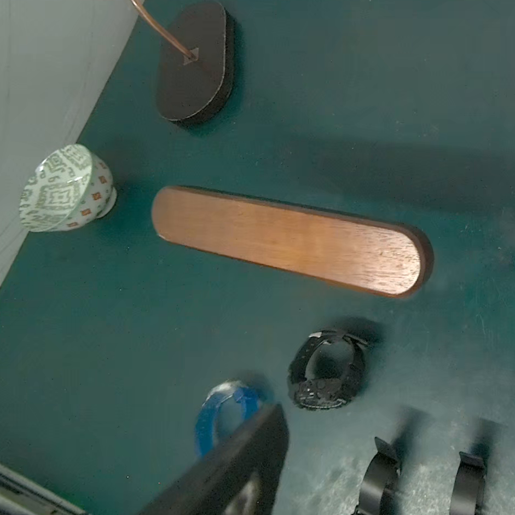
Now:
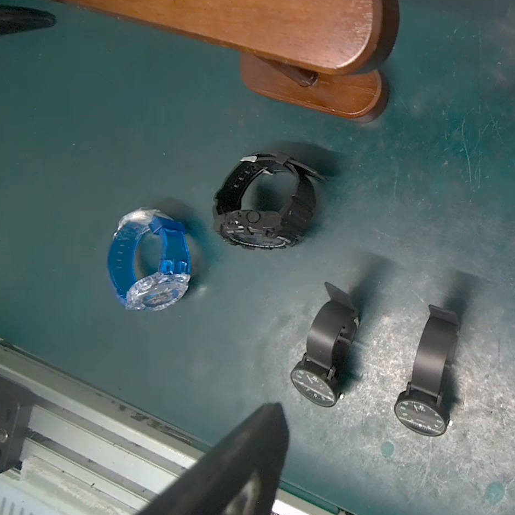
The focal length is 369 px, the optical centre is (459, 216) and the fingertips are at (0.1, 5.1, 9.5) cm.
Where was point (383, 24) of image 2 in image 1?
[425, 266]
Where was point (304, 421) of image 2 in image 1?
out of view
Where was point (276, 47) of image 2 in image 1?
[360, 282]
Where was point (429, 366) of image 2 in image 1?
[462, 512]
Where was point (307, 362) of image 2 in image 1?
[358, 514]
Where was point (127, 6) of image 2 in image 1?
[269, 260]
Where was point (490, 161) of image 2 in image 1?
[499, 323]
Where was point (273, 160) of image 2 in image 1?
[334, 335]
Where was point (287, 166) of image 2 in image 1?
[345, 339]
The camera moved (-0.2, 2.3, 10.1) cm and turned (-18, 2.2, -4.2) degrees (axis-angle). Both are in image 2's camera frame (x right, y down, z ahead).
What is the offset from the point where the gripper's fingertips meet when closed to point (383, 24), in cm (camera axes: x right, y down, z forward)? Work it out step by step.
In image 1: (425, 266)
Lens distortion: small, but non-square pixels can throw off triangulation
Estimated depth ≈ 14.9 cm
Right of the camera ≈ -3.1 cm
Down from the camera ≈ -7.2 cm
From the fingertips = (right, down, depth) - fingertips = (-3.1, -7.2, 14.9) - (0.1, 5.1, 9.5) = (-3.2, -12.3, 5.4) cm
Between the fingers? no
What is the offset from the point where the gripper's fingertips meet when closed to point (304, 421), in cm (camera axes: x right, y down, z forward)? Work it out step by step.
In image 1: out of view, so can't triangulate
Estimated depth ≈ 30.5 cm
Right of the camera ≈ -12.9 cm
Down from the camera ≈ 15.9 cm
From the fingertips = (right, down, depth) - fingertips = (-12.9, 15.9, 30.5) - (0.1, 5.1, 9.5) = (-13.0, 10.8, 21.0) cm
Between the fingers? no
